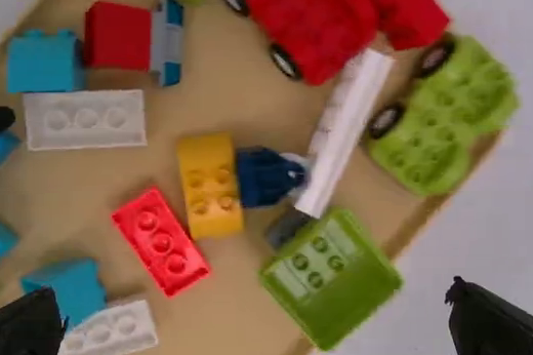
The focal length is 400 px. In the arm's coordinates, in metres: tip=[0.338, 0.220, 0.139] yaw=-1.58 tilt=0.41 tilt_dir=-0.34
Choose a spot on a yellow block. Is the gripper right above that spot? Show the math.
Yellow block: at (209, 185)
Spot straight below the gripper: (222, 204)
Gap right in the image ≈ -0.008 m
Gap up in the image ≈ 0.011 m
Image right, in the arm's axes = (cos(yaw), sin(yaw)) = (cos(-1.58), sin(-1.58)) = (-0.009, -1.000)
Image up, in the arm's axes = (-sin(yaw), cos(yaw)) = (1.000, -0.009)
Move = gap right × image right + gap up × image up = -0.008 × (-0.009, -1.000) + 0.011 × (1.000, -0.009) = (0.011, 0.008) m
Target = tip + move = (0.338, 0.220) + (0.011, 0.008) = (0.349, 0.228) m
Distance to move = √(0.011² + 0.008²) = 0.014 m
Lined up (within 0.02 m)? 0.014 < 0.02, so yes
